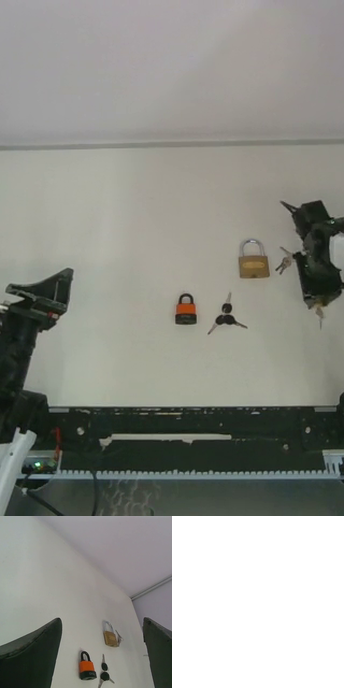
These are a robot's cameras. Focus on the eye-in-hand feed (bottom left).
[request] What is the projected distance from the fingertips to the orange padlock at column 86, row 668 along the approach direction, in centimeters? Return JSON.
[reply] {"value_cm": 3.5}
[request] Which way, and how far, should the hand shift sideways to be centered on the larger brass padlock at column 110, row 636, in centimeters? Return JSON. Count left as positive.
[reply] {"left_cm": -2.5}
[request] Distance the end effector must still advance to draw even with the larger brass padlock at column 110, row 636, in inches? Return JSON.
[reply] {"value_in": 7.2}
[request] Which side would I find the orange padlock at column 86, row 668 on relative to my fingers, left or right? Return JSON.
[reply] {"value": "left"}
